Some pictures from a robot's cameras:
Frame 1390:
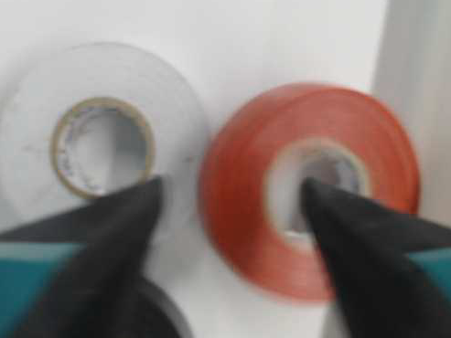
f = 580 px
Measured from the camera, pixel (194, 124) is 0.199 m away.
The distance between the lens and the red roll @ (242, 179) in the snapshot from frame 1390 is 0.182 m.
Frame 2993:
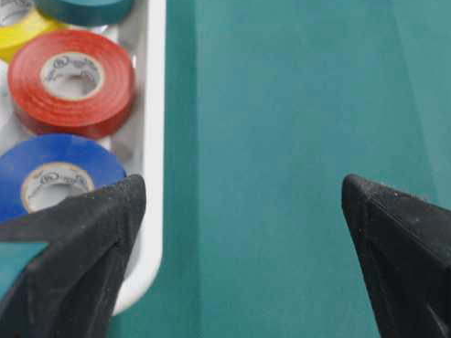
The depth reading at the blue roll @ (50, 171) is 0.316 m.
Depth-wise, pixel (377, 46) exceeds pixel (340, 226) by 0.057 m.
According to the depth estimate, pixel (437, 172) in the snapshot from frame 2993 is 0.325 m from the camera.
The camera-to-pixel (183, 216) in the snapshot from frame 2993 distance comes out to 0.328 m.
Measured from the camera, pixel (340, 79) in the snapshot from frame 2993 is 0.363 m away.
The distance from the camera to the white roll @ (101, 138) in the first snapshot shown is 0.217 m.
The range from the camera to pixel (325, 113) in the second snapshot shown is 0.352 m.
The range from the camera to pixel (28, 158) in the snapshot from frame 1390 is 0.201 m.
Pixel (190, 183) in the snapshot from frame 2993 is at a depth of 0.338 m.
